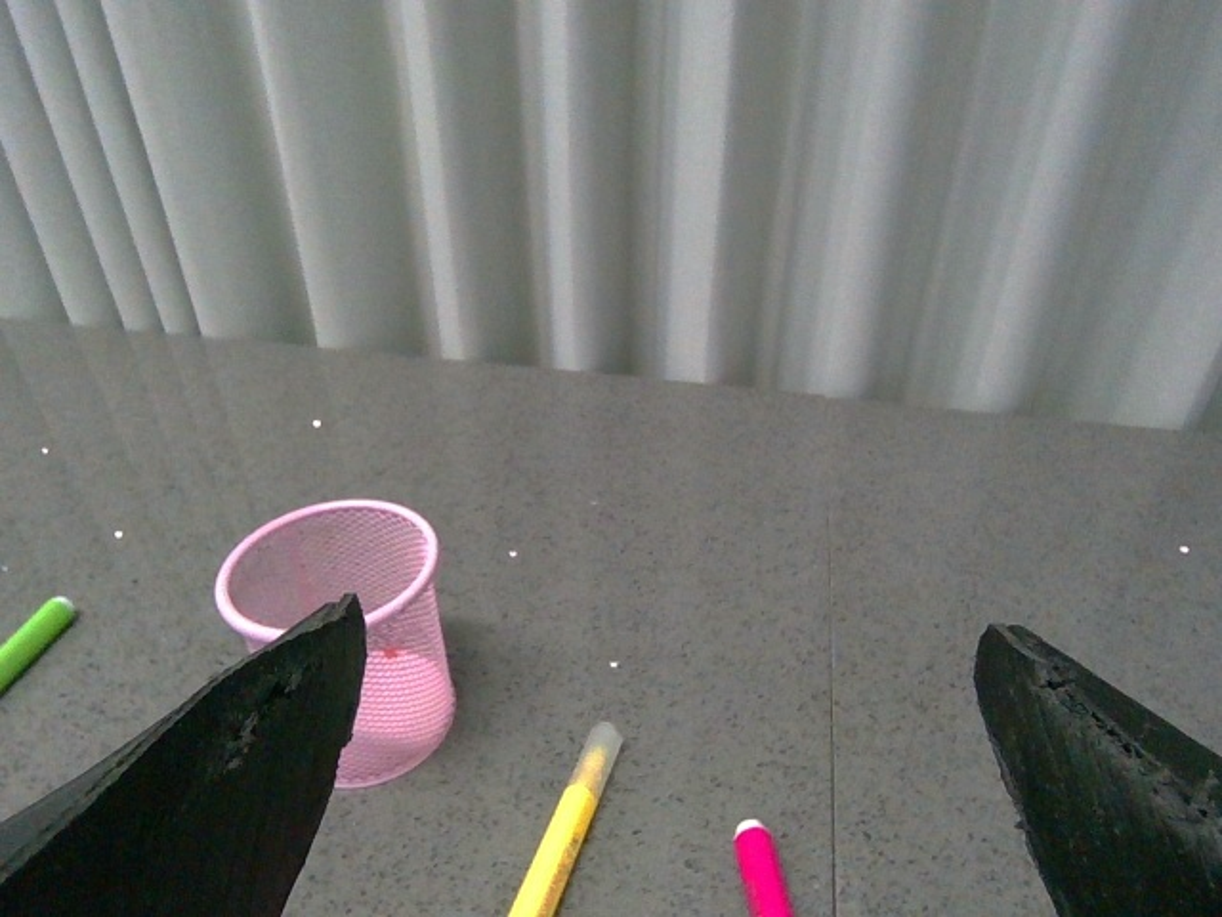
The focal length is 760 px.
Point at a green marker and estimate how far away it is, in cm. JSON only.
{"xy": [48, 621], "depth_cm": 40.9}
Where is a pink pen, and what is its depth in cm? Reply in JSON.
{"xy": [753, 841], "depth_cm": 30.2}
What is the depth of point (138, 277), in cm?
76.4
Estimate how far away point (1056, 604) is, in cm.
43.6
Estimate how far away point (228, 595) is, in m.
0.30
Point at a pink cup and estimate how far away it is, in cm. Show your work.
Location: (371, 549)
Endpoints: (287, 513), (440, 740)
Span in the image = √((440 − 287)² + (740 − 513)²) = 274 px
Physical span ≈ 12.4 cm
Depth = focal length × physical span ÷ span in the image = 760 × 12.4 ÷ 274 = 34.4 cm
